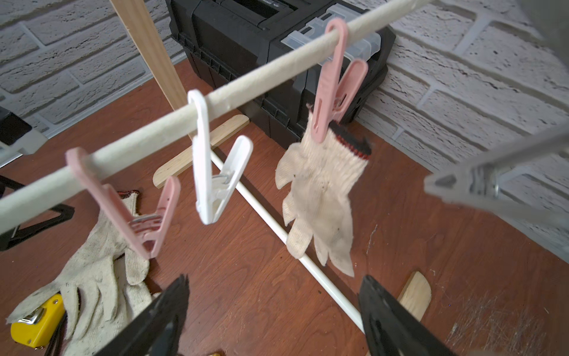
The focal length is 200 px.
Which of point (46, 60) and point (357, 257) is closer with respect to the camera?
point (357, 257)

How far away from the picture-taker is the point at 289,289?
300mm

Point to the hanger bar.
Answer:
(153,129)

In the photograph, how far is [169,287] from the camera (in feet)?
0.27

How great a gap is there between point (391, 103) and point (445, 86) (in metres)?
0.09

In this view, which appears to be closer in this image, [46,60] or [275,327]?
[275,327]

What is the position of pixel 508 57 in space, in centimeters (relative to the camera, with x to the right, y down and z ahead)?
(28.5, -13.3, 24.3)

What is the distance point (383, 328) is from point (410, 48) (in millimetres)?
365

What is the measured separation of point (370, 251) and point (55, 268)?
0.51m

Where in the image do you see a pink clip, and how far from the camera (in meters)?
(334,83), 0.135 meters

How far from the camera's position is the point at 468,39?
25.5 cm

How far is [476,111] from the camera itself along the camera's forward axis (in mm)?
295

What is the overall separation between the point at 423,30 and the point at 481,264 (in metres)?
0.34

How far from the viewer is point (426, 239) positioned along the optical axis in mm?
328

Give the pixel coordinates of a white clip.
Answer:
[203,173]

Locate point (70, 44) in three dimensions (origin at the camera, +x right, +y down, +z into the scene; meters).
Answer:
(-0.449, -0.268, 0.439)

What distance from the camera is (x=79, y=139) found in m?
0.43

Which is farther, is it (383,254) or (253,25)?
(383,254)

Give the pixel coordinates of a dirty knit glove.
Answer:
[319,196]

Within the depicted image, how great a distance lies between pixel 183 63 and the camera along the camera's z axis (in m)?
0.54

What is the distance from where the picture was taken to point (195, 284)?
306 mm
